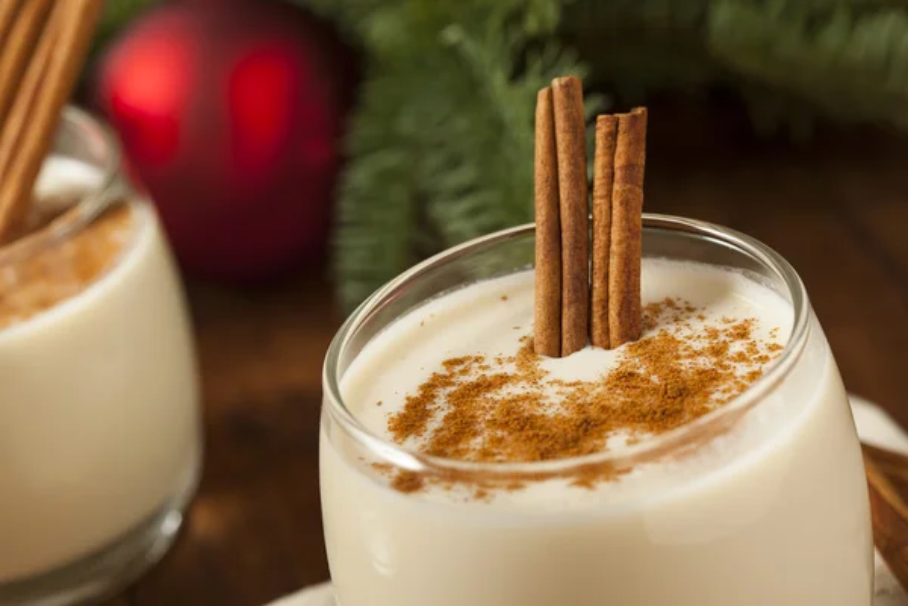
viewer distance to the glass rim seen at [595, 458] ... 275 mm
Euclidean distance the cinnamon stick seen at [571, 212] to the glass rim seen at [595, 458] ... 58 mm
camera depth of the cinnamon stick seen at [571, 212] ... 321 mm
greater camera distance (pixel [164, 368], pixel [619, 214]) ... Pixel [164, 368]
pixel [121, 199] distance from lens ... 435 mm
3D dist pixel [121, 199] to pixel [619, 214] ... 155 mm
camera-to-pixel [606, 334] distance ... 315 mm
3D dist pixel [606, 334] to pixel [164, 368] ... 144 mm
